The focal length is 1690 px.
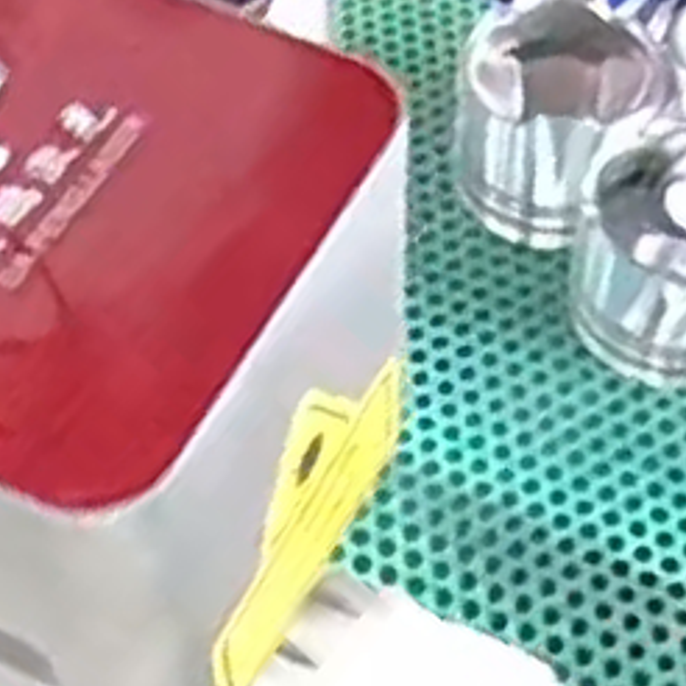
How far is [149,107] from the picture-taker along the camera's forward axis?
0.293 meters

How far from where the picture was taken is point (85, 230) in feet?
0.916

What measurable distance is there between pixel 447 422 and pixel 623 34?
0.652 feet

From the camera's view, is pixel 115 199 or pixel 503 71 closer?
pixel 115 199

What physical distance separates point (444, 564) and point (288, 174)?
42.7cm

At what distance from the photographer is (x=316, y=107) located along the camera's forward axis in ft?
0.949

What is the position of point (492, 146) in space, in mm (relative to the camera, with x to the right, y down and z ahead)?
(67, -88, 756)

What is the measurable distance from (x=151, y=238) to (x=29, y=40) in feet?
0.169

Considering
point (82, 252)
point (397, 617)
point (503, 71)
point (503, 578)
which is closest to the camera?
point (82, 252)

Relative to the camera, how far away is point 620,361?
744 mm

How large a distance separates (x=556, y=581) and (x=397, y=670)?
8.06 inches

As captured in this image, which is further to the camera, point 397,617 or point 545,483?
point 545,483

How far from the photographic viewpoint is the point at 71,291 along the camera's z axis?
0.272 meters

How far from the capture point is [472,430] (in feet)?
2.406

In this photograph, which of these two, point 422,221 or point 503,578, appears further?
point 422,221

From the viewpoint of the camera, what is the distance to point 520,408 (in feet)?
2.431

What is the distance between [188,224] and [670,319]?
1.487ft

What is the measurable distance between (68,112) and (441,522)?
1.424 ft

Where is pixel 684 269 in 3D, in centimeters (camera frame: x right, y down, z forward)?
(14.0, -3.0, 68.9)

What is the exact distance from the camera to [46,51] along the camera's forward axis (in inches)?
11.88

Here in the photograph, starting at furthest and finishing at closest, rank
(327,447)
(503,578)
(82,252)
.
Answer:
(503,578) → (327,447) → (82,252)

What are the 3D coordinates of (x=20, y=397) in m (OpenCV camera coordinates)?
(-0.049, 0.008, 0.260)

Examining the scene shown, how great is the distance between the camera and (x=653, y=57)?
0.753 metres
